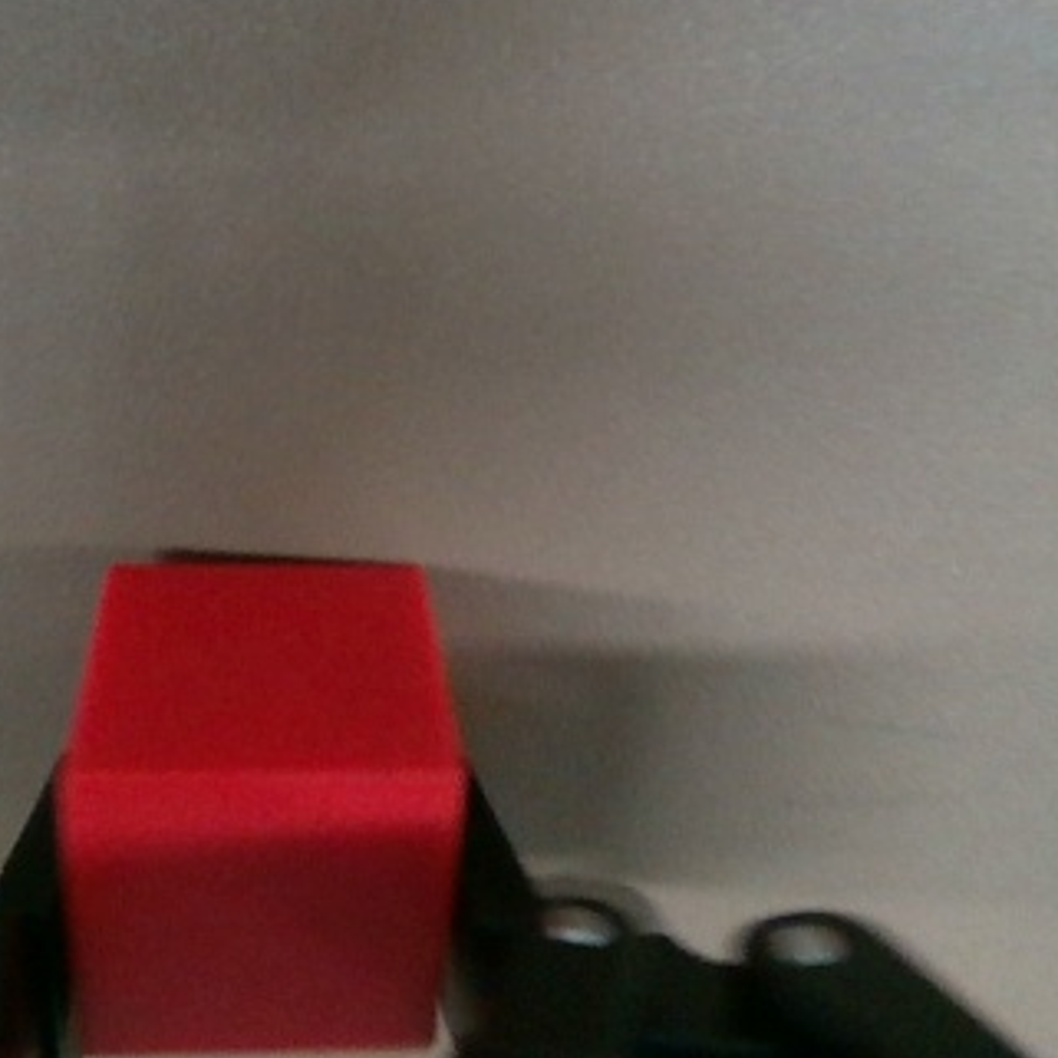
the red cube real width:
3.7 cm
